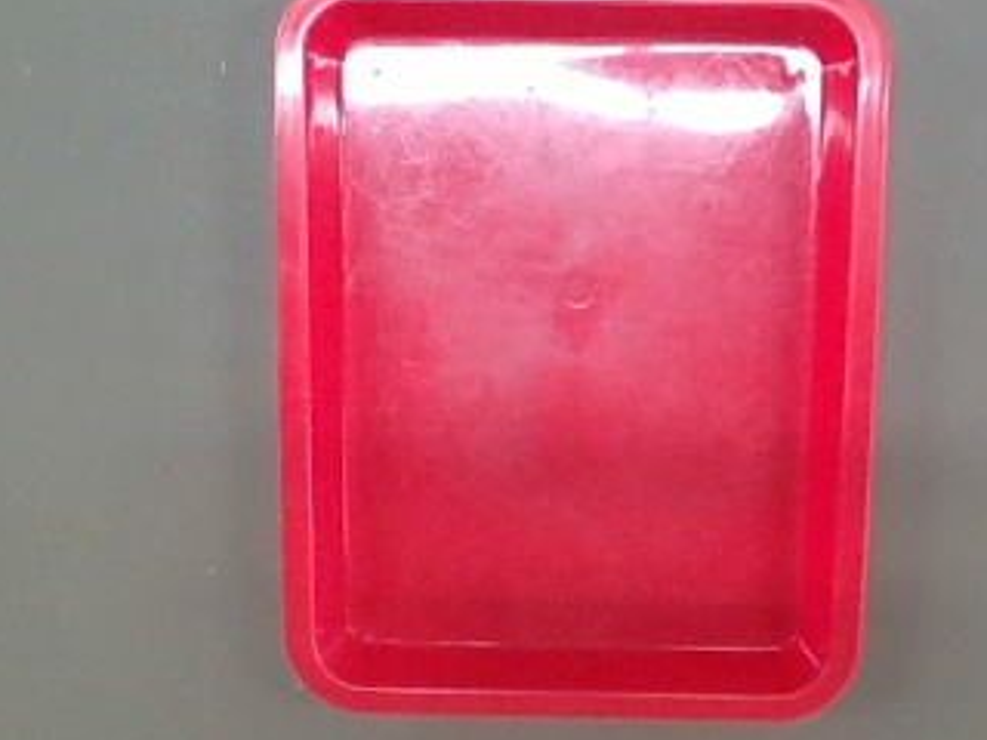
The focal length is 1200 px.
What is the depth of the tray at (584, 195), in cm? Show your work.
Real size ≈ 26.0 cm
Opposite edges: (281, 340), (873, 348)
Apparent size = √((873 - 281)² + (348 - 340)²) = 592 px
Distance = focal length × real size / apparent size = 1200 × 26.0 / 592 = 52.7 cm
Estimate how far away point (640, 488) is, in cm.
56.1
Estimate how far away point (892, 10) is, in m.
0.53
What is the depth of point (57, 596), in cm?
57.4
